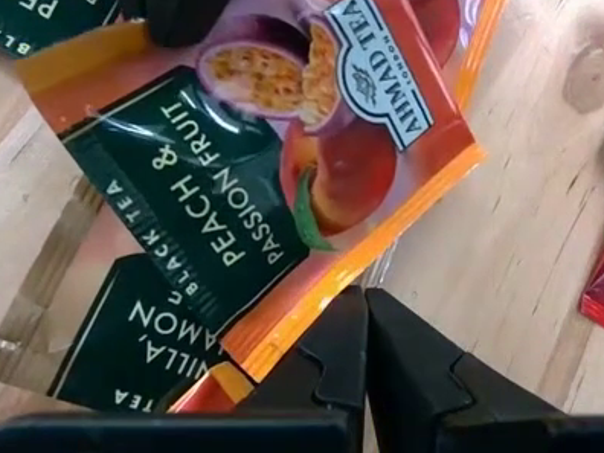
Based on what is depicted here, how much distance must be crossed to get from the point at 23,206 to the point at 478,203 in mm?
101

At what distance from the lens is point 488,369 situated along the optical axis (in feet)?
0.225

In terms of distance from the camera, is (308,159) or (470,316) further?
(470,316)

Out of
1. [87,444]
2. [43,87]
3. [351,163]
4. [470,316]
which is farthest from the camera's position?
[470,316]

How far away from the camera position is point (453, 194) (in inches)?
4.79

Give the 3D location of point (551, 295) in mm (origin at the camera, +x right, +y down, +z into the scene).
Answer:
(66, 18, 128)

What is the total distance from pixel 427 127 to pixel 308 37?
0.032 meters

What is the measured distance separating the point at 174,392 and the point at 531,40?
0.421 ft

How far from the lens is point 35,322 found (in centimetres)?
9.1

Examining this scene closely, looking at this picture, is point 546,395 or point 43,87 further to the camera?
point 546,395

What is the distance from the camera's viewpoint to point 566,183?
0.133m

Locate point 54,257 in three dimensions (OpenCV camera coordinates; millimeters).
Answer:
(-46, 6, 93)

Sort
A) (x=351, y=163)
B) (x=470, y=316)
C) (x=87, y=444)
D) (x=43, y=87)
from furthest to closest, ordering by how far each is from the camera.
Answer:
(x=470, y=316) > (x=351, y=163) > (x=43, y=87) > (x=87, y=444)

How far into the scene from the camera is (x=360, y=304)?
0.315ft

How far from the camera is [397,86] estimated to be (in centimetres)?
10.3

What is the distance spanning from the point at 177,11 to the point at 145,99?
15 millimetres

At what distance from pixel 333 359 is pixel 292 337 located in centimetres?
2.3

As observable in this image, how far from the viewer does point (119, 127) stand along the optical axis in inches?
3.16

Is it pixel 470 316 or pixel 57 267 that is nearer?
pixel 57 267

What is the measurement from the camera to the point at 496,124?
12.8 centimetres

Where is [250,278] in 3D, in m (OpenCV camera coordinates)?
(-0.009, 0.009, 0.091)

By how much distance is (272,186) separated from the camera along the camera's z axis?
0.092 m

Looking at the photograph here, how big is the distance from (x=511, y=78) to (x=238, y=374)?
4.10 inches
